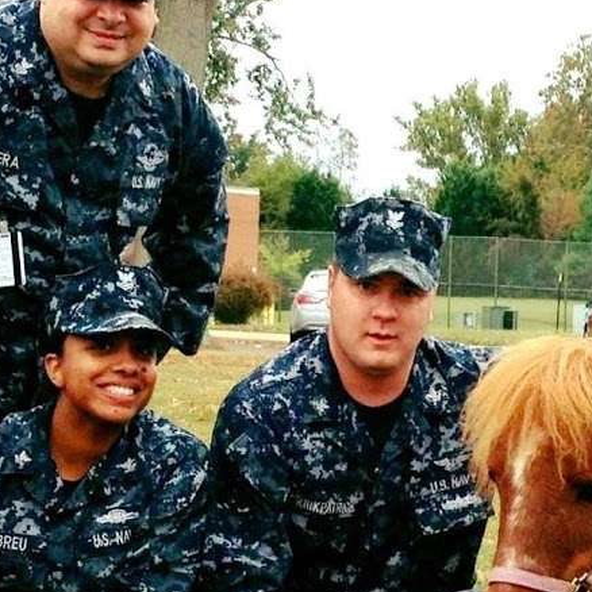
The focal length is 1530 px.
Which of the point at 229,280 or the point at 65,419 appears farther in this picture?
the point at 229,280

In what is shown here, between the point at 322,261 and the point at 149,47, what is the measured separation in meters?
44.0

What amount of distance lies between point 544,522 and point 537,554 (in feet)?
0.25

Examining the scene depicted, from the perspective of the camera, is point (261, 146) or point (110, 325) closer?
point (110, 325)

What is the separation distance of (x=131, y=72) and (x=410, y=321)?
52.4 inches

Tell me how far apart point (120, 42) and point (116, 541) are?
4.84 ft

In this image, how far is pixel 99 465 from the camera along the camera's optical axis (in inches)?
165

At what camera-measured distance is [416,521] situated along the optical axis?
4.33 metres

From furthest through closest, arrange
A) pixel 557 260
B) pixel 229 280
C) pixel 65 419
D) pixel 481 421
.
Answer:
pixel 557 260 → pixel 229 280 → pixel 65 419 → pixel 481 421

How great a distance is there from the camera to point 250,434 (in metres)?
4.27

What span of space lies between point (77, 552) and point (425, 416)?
3.44 feet

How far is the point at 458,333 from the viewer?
38.4 meters

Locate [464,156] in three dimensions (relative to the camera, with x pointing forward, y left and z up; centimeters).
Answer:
(7340, -794, 658)

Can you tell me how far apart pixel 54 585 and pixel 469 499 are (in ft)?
3.93

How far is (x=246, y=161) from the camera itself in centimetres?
6422

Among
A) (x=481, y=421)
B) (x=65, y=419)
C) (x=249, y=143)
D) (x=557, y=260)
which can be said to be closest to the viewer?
(x=481, y=421)

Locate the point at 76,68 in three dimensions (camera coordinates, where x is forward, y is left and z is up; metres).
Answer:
(4.63, 0.66, 0.68)

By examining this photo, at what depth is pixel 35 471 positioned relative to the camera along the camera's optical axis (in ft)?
13.7

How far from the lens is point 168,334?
4.45 m

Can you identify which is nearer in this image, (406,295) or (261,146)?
(406,295)

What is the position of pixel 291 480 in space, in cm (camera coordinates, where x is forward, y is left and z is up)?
(428, 1, -52)

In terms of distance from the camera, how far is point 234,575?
4179 mm

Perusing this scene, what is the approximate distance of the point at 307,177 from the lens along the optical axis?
61.7 m
